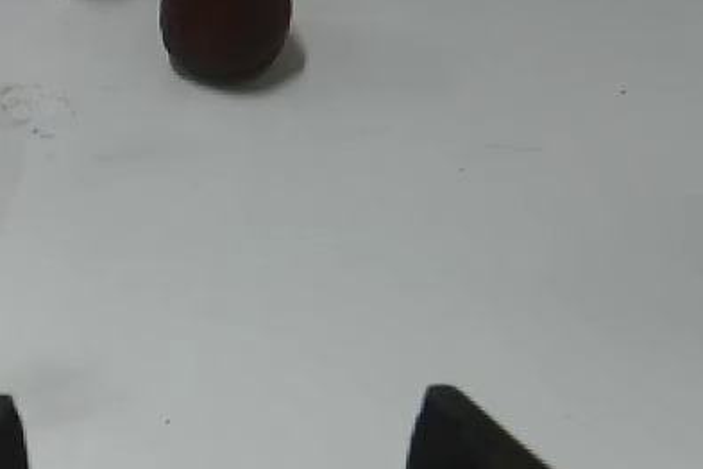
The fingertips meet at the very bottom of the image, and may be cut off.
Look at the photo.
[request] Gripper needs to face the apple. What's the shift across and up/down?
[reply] To point right at the apple, I need to shift 0.8 cm right and 1.1 cm up.
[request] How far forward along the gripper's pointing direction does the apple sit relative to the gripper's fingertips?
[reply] The fingertips would come level with the apple after a forward move of 38.3 cm.
